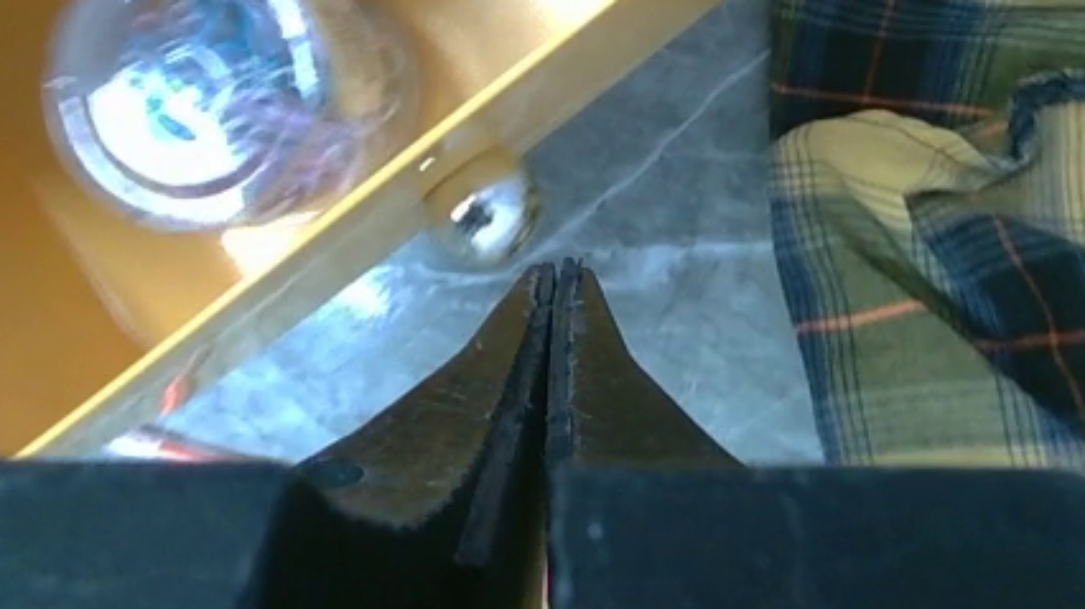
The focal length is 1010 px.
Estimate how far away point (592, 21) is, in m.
0.163
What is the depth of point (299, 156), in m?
0.195
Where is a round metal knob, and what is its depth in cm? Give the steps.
Position in the image: (485, 207)
Opposite edges: (440, 247), (530, 180)
Apparent size = √((530 − 440)² + (247 − 180)²) = 112 px
True size ≈ 2.2 cm
Depth = focal length × true size ÷ apparent size = 1010 × 2.2 ÷ 112 = 19.8 cm
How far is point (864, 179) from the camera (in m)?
0.279
